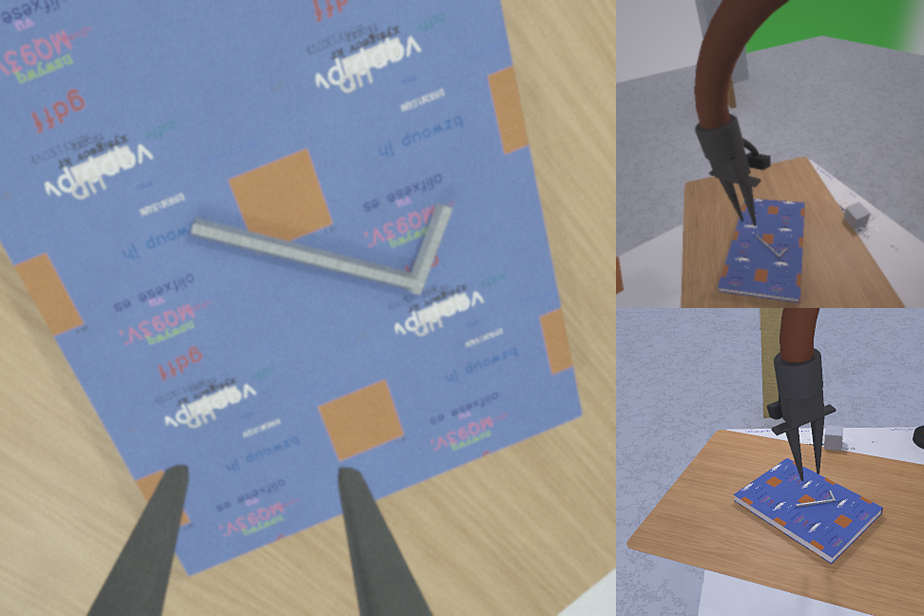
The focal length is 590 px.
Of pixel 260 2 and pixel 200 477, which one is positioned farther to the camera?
pixel 200 477

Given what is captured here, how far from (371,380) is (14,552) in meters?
0.158

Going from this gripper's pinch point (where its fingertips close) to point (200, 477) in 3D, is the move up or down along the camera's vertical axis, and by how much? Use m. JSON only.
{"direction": "down", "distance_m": 0.031}

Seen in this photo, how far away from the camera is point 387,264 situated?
0.664 ft

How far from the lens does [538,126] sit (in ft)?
0.707

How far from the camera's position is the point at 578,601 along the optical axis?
0.302 metres

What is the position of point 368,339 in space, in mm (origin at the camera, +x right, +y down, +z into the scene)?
(21, 11, 210)

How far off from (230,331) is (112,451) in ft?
0.239

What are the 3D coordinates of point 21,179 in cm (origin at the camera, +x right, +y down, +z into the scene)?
(-8.4, -3.8, 17.0)

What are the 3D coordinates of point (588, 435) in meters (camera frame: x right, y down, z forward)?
(0.122, 0.056, 0.267)

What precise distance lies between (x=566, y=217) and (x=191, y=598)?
219 millimetres

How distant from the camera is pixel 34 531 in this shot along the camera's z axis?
0.752 feet

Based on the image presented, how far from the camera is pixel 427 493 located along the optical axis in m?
0.261

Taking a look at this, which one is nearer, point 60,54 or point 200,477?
point 60,54

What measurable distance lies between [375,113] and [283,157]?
32mm

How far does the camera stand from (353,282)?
0.663 feet

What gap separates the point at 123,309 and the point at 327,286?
0.068m

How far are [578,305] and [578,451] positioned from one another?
0.230ft

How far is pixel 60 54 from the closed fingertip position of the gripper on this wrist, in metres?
0.129

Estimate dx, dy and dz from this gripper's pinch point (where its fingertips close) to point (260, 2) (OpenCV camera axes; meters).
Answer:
(-0.005, -0.118, 0.056)

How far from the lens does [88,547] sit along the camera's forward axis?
237 mm

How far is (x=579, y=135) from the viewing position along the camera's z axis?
22.0 cm

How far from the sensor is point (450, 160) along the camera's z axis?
19.5 cm
